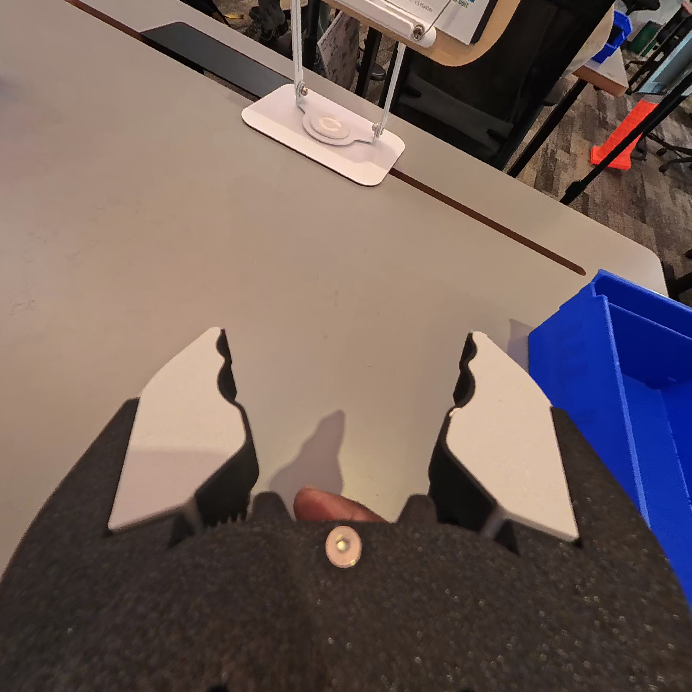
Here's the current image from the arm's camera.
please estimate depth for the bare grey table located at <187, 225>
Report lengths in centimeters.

From the lens, the bare grey table located at <187, 225> is about 31.2 centimeters away.

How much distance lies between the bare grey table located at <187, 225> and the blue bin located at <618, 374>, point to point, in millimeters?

Between the bare grey table located at <187, 225> and the blue bin located at <618, 374>, the distance is 415 millimeters.

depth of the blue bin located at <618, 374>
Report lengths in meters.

Measured from the camera, the blue bin located at <618, 374> is 0.218 meters away.

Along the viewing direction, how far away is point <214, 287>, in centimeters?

The camera is separated from point <214, 287> by 28.6 centimeters.

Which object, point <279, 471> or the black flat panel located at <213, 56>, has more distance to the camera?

In terms of distance to the camera, between point <279, 471> and the black flat panel located at <213, 56> the larger belongs to the black flat panel located at <213, 56>.

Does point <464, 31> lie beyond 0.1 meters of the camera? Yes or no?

Yes

